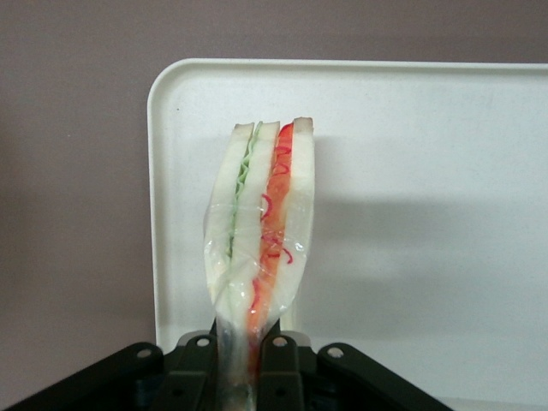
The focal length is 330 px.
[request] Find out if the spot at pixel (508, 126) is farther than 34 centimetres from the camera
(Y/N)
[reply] N
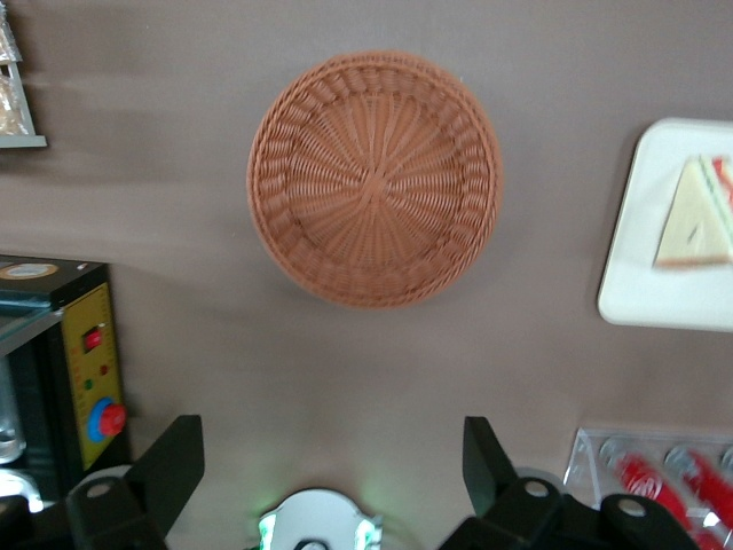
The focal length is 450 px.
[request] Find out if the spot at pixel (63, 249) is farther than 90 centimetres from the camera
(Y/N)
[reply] N
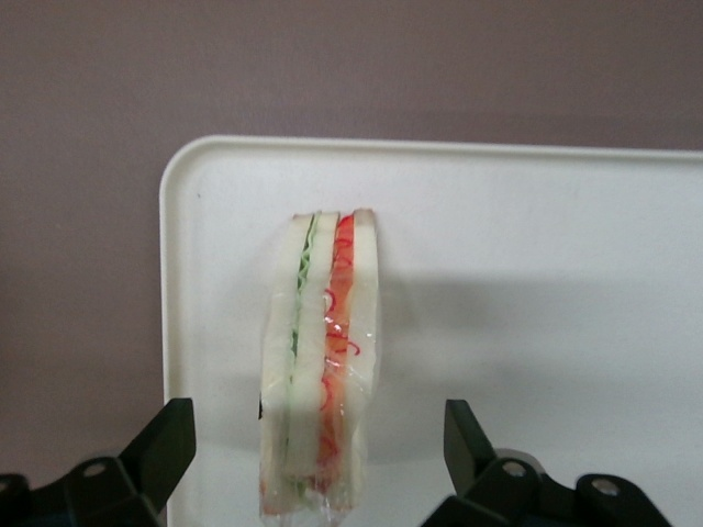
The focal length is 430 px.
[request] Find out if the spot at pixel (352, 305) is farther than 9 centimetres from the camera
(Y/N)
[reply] Y
